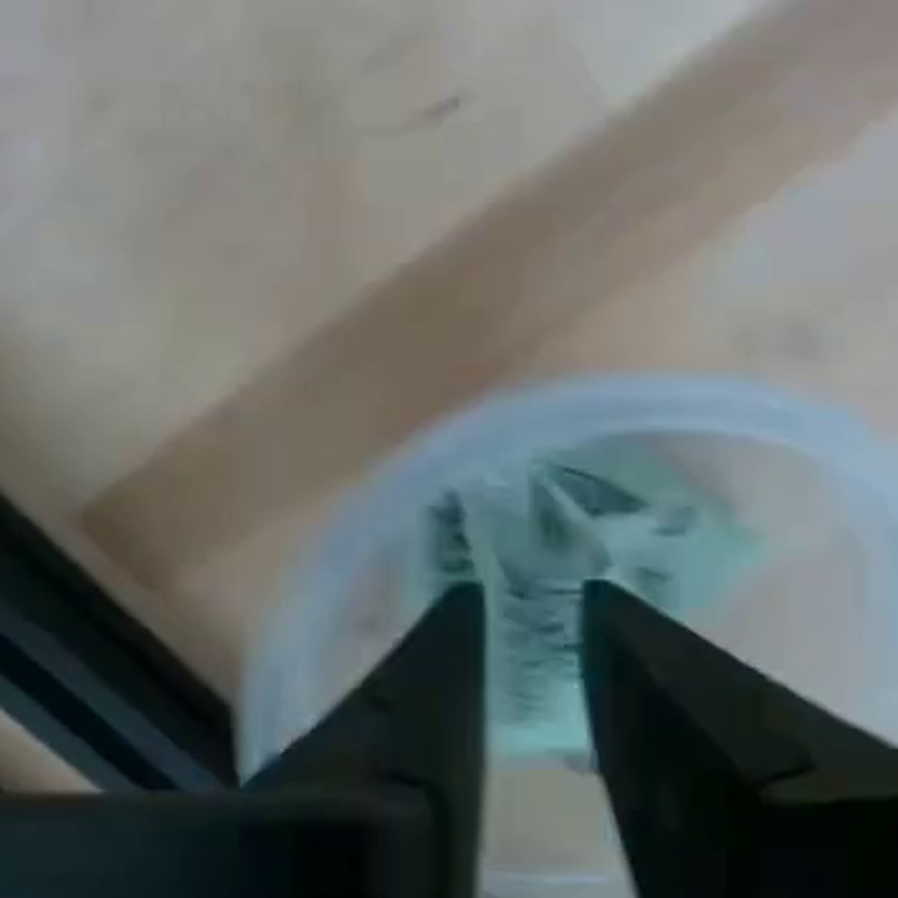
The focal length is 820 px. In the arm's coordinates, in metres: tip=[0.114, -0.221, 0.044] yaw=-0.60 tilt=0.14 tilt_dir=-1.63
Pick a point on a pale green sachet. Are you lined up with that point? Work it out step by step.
Pale green sachet: pixel (537, 681)
Spot straight below the gripper: (494, 483)
Offset right in the picture ≈ 0.006 m
Offset up in the picture ≈ -0.028 m
Picture right, in the arm's axes = (cos(yaw), sin(yaw)) = (cos(-0.60), sin(-0.60)) = (0.825, -0.565)
Picture up, in the arm's axes = (-sin(yaw), cos(yaw)) = (0.565, 0.825)
Move = offset right · picture right + offset up · picture up = 0.006 · (0.825, -0.565) + (-0.028) · (0.565, 0.825) = (-0.011, -0.026) m
New position = tip + move = (0.114, -0.221) + (-0.011, -0.026) = (0.103, -0.247) m
Distance to move = √((-0.011)² + (-0.026)²) = 0.028 m
Lined up (within 0.02 m)? 0.028 ≥ 0.02, so no
